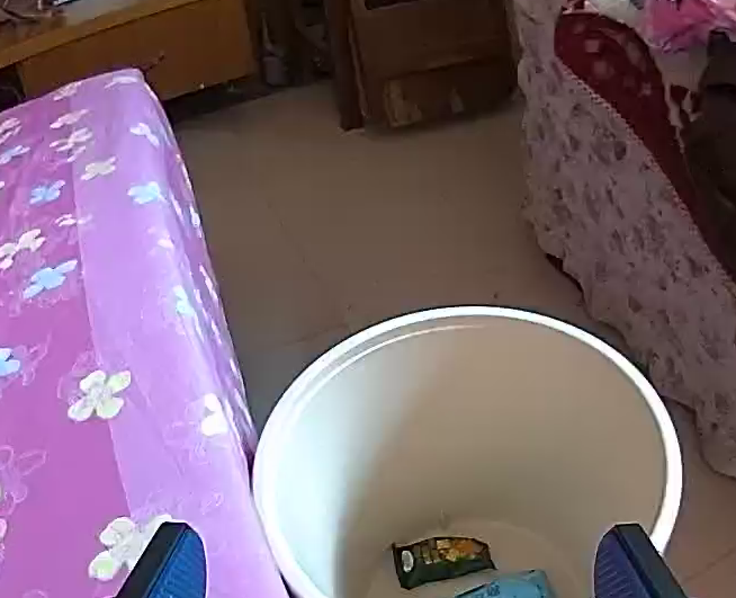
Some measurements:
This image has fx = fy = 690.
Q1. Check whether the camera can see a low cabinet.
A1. yes

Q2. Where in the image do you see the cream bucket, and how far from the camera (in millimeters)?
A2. (x=654, y=428), 402 mm

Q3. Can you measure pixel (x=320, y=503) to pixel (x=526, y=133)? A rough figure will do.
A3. 711 mm

